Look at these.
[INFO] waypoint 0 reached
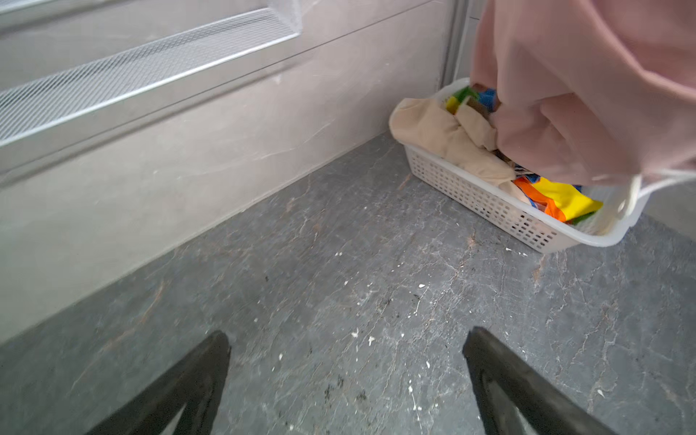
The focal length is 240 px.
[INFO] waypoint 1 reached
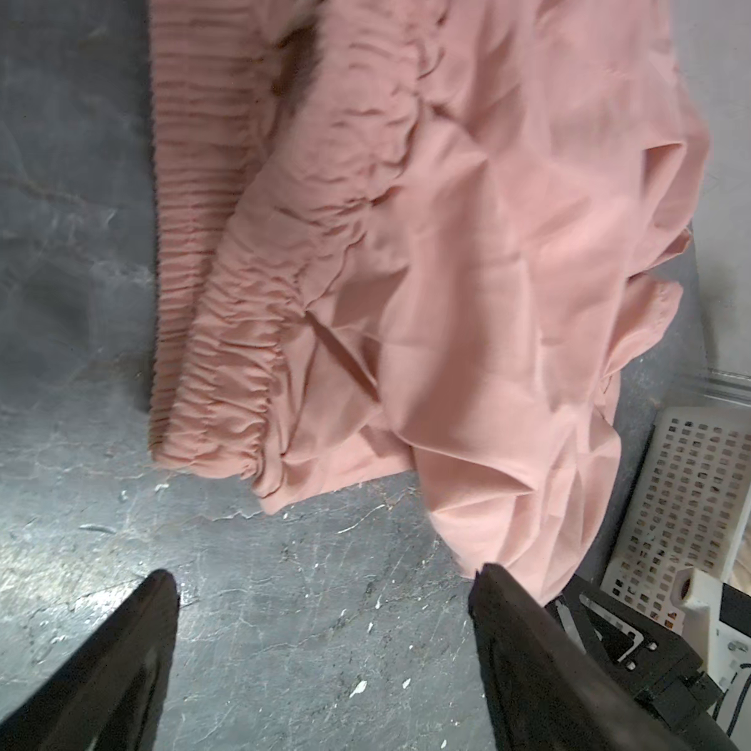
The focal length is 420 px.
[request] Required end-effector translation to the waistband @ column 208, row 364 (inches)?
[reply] It needs 1.4 inches to the left, 1.1 inches up and 2.2 inches forward.
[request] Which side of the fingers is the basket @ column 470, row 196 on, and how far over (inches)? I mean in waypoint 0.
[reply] Roughly 8.6 inches to the right.
